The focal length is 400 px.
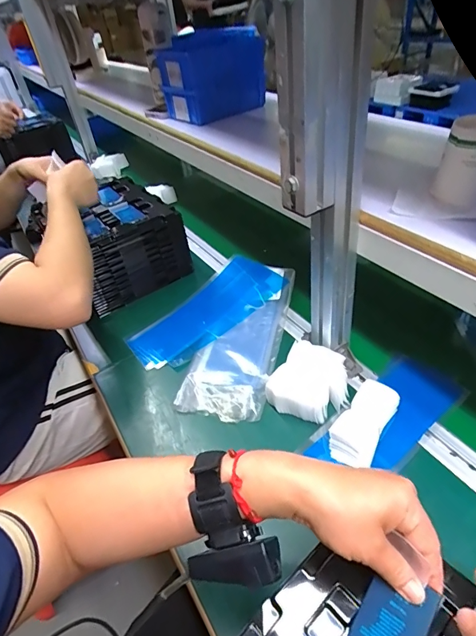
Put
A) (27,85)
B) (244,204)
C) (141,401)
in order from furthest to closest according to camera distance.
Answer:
(27,85) > (244,204) > (141,401)

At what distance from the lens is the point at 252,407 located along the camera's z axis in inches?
20.68

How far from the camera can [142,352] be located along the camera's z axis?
634 mm

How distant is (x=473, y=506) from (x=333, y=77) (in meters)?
0.448

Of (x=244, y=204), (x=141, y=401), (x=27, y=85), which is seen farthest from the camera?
(x=27, y=85)

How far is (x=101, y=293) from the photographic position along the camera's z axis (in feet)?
2.281

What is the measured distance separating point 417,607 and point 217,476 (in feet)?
0.544

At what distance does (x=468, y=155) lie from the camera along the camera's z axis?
40.8cm

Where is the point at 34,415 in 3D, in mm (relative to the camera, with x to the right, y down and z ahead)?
(-367, 175, 713)

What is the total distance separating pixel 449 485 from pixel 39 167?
2.760 ft

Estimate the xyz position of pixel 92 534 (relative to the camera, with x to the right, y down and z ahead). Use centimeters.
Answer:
(-11.0, 16.4, 30.0)

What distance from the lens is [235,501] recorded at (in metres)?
0.293

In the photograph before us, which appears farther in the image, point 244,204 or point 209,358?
point 244,204

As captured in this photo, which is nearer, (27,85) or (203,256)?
(203,256)

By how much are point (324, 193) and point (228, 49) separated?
52.2 centimetres

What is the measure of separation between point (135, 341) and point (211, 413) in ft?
0.674

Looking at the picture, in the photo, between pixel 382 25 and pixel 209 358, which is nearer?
pixel 209 358

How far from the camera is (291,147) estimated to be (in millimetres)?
375

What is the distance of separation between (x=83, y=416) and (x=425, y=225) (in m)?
0.668

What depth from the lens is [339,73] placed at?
343 millimetres

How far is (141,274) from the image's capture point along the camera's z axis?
0.730 meters

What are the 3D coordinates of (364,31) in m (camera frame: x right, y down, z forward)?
(0.107, -0.243, 0.336)

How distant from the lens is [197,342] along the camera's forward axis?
63.9cm
